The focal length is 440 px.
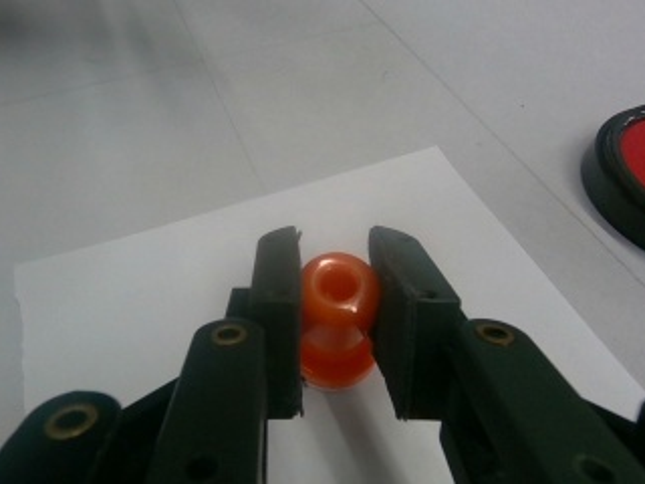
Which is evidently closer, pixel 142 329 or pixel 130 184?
pixel 142 329

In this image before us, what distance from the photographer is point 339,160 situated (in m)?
0.162

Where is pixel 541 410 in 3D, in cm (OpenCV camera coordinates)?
(2.4, 1.8, 4.9)

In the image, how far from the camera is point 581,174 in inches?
6.34

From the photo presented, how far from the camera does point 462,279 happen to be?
134 mm

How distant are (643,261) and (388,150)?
88 mm

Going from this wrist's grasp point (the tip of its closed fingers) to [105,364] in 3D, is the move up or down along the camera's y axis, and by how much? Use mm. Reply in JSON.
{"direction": "down", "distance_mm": 26}

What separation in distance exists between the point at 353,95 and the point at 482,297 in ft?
0.329

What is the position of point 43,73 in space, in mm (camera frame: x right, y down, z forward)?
(-126, -76, 189)

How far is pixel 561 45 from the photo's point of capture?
0.693 feet

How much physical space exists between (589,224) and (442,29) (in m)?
0.125

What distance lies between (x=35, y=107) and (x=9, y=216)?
0.195 ft

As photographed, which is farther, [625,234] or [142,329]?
[625,234]

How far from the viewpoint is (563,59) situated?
0.671 feet

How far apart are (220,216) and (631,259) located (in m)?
0.130

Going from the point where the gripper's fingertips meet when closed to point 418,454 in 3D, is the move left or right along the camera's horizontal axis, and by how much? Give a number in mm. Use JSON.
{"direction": "right", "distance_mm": 21}

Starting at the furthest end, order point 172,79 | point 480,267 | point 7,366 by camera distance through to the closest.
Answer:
1. point 172,79
2. point 480,267
3. point 7,366

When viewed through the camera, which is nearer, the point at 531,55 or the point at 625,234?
the point at 625,234

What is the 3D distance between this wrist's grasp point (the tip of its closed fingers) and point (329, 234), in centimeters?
3.0

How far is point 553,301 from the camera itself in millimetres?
131

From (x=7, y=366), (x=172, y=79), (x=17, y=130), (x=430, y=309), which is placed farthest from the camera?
(x=172, y=79)

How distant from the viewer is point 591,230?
14.6cm

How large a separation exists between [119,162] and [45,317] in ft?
0.209

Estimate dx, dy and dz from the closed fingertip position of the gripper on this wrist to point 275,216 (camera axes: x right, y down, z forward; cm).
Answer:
(-1.8, -1.5, 3.2)

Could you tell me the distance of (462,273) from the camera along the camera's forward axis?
5.32 inches

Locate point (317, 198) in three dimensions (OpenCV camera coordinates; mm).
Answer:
(-2, -15, 150)

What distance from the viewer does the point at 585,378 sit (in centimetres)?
11.8
